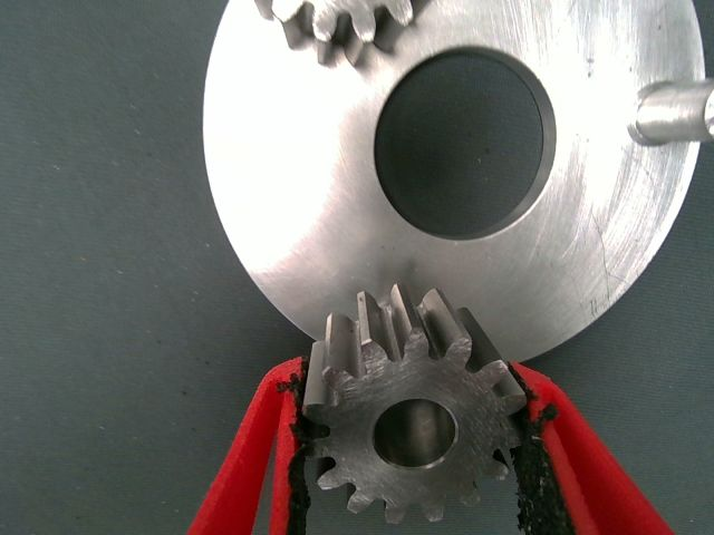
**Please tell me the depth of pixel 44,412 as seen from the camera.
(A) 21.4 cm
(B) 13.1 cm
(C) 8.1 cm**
B

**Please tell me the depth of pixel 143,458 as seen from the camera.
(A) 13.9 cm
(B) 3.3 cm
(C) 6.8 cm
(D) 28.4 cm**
A

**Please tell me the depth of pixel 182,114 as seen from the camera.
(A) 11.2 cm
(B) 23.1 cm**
A

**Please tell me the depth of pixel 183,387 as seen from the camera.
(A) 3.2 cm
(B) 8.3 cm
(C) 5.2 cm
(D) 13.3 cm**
D

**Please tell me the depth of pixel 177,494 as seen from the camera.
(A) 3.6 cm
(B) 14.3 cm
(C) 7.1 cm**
B

